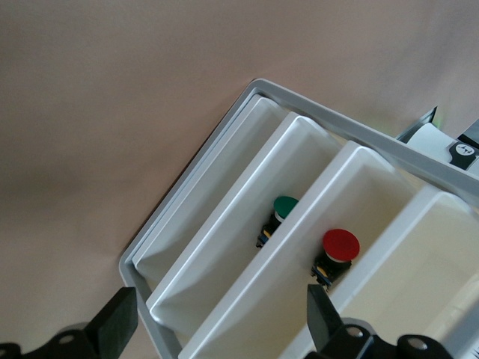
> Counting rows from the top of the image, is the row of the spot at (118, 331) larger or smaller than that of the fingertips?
Larger.
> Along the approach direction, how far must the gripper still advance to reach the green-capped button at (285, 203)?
About 16.5 centimeters.
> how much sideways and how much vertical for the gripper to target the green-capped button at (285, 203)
5.9 centimeters to the right, 2.4 centimeters up.
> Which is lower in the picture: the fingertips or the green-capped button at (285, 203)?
The fingertips.
